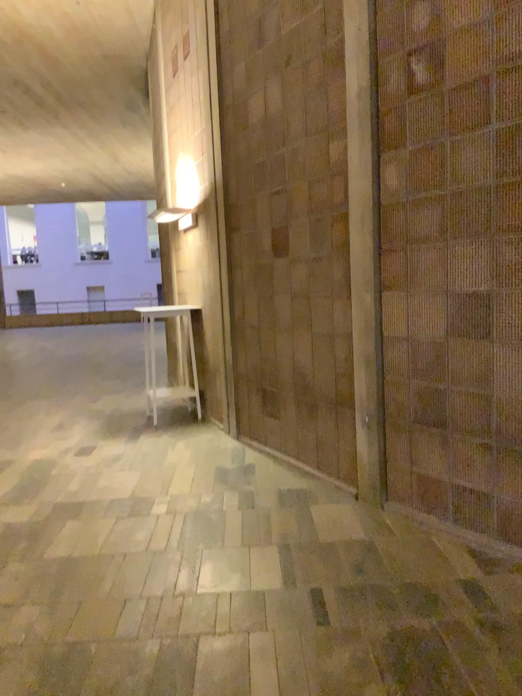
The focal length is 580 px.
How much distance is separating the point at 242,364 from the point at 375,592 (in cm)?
260

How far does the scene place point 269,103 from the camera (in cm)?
422

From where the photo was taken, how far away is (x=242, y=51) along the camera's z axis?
4.56 meters

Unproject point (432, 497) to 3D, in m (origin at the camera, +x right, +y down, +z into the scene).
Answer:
(0.95, 0.87, 3.19)

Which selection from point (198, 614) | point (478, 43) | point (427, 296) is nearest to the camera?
point (198, 614)

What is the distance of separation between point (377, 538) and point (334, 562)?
1.25 feet

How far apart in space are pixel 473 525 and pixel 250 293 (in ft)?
8.05

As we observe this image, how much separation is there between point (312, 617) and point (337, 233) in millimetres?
2202

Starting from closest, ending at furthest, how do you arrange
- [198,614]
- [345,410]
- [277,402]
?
[198,614] < [345,410] < [277,402]

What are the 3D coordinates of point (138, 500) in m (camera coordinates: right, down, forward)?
(-0.81, 1.07, 3.89)

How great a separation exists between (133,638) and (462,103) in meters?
2.83

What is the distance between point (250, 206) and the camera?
15.0ft

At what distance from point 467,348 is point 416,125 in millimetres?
1194

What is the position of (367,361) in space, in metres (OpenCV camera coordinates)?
(0.64, 0.13, 3.47)

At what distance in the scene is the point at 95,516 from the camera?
3635 mm

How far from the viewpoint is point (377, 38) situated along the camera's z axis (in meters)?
3.18

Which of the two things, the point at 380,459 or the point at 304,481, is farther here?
the point at 304,481

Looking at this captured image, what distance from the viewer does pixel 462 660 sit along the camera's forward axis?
2.14 meters

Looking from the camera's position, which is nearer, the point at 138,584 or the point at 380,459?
the point at 138,584

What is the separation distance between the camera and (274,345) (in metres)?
4.42

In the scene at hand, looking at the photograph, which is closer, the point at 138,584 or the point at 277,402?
the point at 138,584

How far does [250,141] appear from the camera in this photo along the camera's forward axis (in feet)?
14.7

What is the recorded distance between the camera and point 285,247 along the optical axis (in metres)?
4.17
